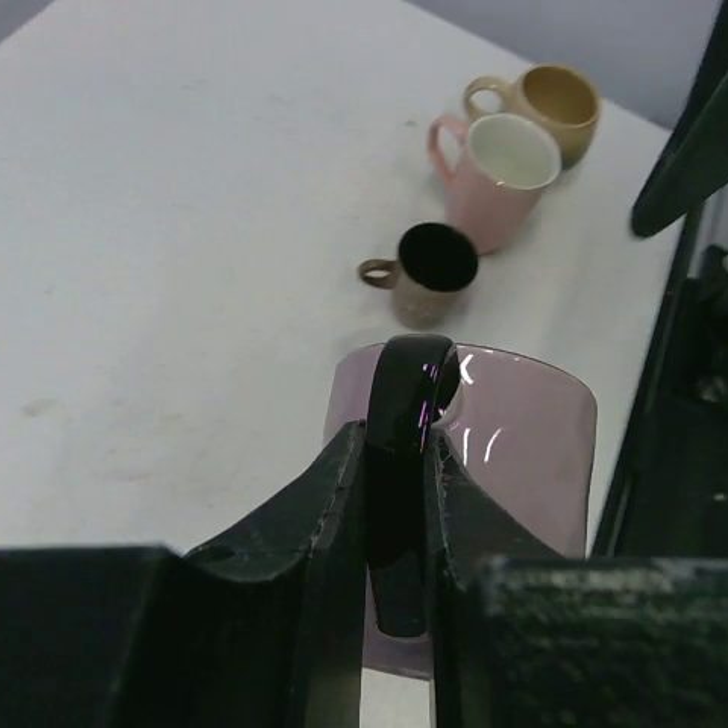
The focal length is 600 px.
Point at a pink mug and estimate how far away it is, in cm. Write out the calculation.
Position in the image: (508, 163)
Endpoints: (484, 116), (516, 230)
Size in pixels = sqrt((516 - 484)^2 + (230 - 116)^2) = 118 px
Actual size ≈ 10.2 cm
Distance = focal length * actual size / size in pixels = 600 * 10.2 / 118 = 51.9 cm
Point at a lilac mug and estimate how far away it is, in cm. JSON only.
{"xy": [519, 417], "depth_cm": 15.3}
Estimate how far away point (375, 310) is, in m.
0.54
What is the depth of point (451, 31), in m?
0.72
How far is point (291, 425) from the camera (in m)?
0.48
